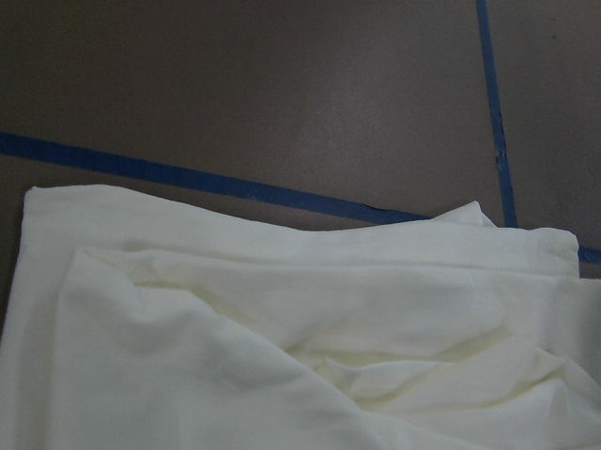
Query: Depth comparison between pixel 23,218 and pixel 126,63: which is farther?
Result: pixel 126,63
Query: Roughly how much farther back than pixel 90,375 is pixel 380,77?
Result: 11.1 cm
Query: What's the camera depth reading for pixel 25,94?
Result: 19.6 cm
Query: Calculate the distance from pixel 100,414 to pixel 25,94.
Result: 14.3 cm
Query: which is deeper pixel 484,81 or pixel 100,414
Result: pixel 484,81
